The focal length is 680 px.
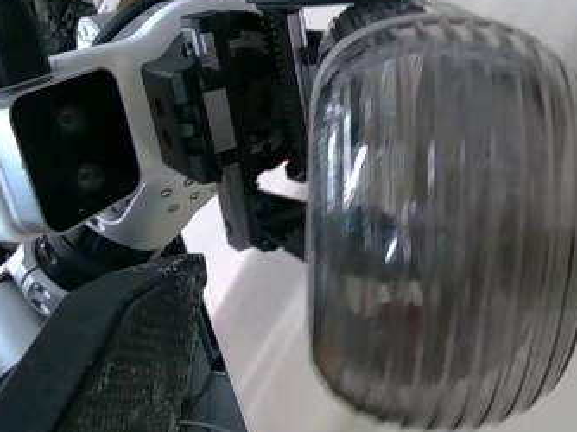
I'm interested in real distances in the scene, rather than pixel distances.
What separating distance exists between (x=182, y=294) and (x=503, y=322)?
0.049 m

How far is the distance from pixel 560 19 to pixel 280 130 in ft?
0.430

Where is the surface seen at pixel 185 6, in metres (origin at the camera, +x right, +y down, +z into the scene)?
(-0.034, -0.070, 0.229)

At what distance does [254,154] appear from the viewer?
22.8 centimetres

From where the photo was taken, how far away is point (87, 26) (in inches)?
10.07

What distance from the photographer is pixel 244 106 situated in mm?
222

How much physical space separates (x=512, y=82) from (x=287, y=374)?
0.284m

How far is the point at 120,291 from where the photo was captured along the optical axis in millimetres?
80

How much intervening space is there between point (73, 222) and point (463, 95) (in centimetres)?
13.3

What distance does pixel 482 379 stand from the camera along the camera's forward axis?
106 millimetres

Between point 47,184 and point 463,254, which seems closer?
point 463,254

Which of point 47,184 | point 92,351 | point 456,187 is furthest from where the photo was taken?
point 47,184

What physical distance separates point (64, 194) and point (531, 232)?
138 mm

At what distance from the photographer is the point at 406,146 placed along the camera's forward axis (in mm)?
99

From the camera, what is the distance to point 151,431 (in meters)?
0.082

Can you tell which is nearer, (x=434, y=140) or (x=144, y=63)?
(x=434, y=140)

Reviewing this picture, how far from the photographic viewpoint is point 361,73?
10.3 centimetres

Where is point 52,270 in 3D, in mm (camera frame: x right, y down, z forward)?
(-110, 26, 329)

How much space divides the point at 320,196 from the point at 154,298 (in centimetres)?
3.2

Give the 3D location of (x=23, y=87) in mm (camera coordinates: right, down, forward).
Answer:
(-70, -34, 186)

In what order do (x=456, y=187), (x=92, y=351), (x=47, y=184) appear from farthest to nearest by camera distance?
(x=47, y=184), (x=456, y=187), (x=92, y=351)

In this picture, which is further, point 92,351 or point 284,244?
point 284,244

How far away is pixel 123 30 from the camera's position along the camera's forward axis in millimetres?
234
